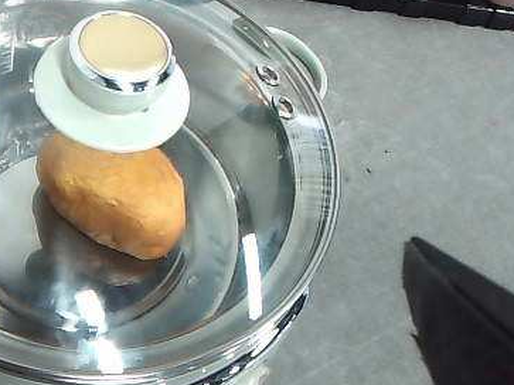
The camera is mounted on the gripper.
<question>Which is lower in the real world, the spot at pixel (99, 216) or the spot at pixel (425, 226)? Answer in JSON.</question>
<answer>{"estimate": "spot at pixel (425, 226)"}</answer>
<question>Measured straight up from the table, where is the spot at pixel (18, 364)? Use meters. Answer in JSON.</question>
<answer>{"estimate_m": 0.141}</answer>
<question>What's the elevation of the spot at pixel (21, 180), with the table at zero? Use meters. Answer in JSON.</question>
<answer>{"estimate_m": 0.039}</answer>
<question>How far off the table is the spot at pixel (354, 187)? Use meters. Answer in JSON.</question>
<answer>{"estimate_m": 0.000}</answer>
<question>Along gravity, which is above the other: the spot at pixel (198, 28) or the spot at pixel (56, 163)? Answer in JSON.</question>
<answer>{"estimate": "spot at pixel (198, 28)"}</answer>
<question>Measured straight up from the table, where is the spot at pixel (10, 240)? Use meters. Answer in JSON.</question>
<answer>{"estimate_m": 0.036}</answer>
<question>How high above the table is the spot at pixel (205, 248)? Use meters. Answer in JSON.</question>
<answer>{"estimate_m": 0.039}</answer>
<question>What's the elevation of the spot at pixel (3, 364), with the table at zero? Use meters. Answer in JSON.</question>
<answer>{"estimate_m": 0.140}</answer>
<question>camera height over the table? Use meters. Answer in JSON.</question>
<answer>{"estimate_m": 0.398}</answer>
